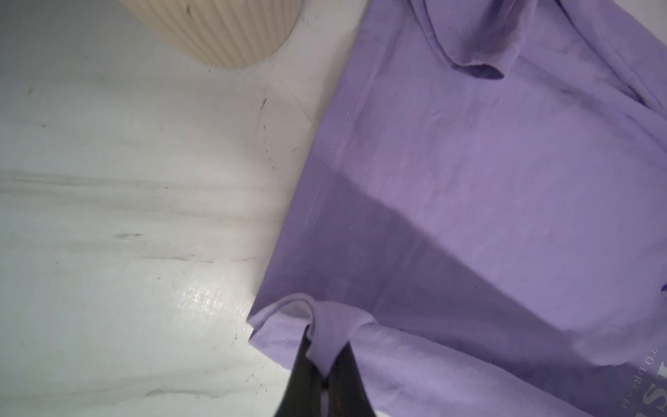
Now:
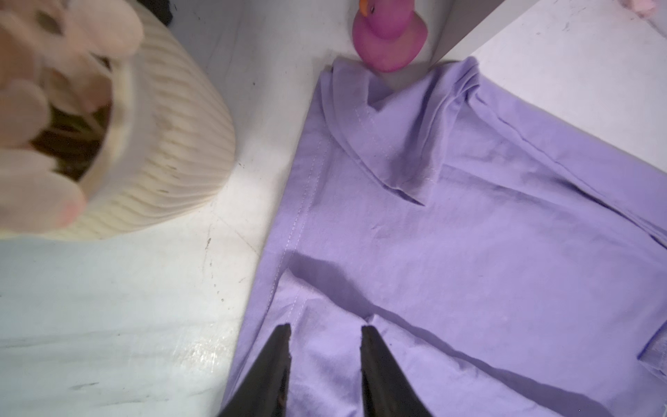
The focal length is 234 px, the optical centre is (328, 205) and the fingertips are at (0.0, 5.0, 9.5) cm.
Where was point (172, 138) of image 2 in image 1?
out of view
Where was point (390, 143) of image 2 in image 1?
[468, 15]
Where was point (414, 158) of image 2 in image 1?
[493, 32]
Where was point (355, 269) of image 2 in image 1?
[410, 155]
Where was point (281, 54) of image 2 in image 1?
out of view
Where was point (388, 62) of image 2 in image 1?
out of view
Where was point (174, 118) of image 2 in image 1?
out of view
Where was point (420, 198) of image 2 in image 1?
[501, 65]
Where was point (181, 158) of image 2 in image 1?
out of view
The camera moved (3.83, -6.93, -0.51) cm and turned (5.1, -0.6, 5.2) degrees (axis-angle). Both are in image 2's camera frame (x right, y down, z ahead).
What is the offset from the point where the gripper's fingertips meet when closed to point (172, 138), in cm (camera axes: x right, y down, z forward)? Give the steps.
Same point in image 1: out of view, so can't triangulate
Estimated depth ≈ 9.1 cm
Right of the camera ≈ -6.1 cm
Down from the camera ≈ -2.4 cm
Offset = (right, down, depth) − fingertips = (-6.1, -2.4, 9.1) − (0.0, 5.0, 9.5) = (-6.1, -7.4, -0.4) cm
Between the fingers? no
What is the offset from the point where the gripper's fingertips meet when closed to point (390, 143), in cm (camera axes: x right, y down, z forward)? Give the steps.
Same point in image 1: (468, 15)
Lens distortion: small
Without the rotation = (468, 15) rotated by (-5.1, 0.6, -5.2) degrees = (446, 35)
Disparity in y = 35 − 143 = -108 px
Pixels from centre = 35 − 205 = -170 px
Depth = (focal length × move down − pixels from centre × move ahead) / disparity = (234 × (-6.93) − (-170) × (-0.51)) / (-108) = (-1621.62 − 86.7) / (-108) = -1708.32 / (-108) = 15.8 cm
Right of the camera ≈ 4.2 cm
Down from the camera ≈ -3.9 cm
Offset = (right, down, depth) − fingertips = (4.2, -3.9, 15.8) − (0.0, 5.0, 9.5) = (4.2, -8.9, 6.3) cm
Between the fingers? no
